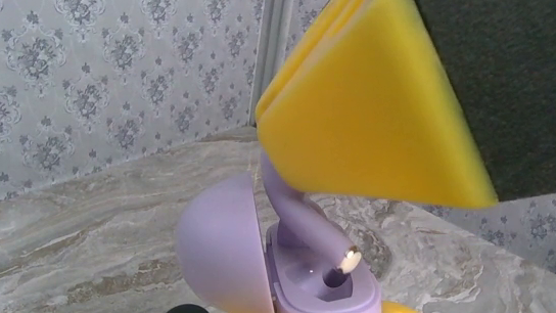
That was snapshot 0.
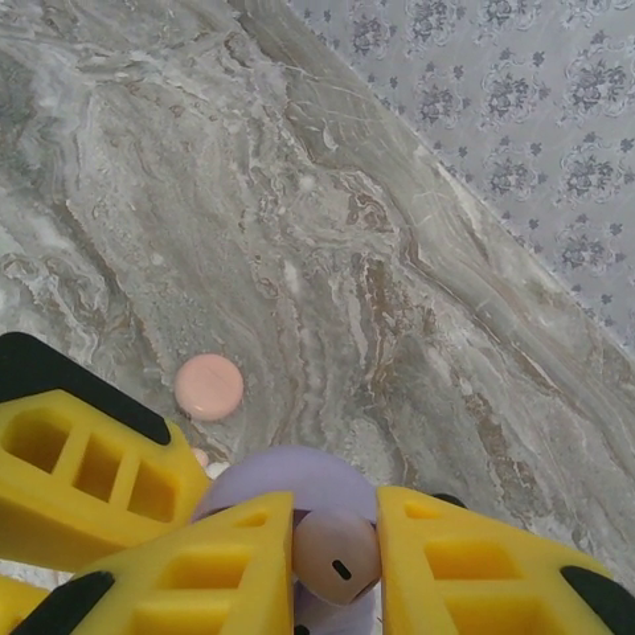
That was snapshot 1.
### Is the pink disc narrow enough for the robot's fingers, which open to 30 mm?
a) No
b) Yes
a

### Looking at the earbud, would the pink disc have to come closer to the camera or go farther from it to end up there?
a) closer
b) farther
a

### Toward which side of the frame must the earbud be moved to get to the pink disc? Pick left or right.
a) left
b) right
a

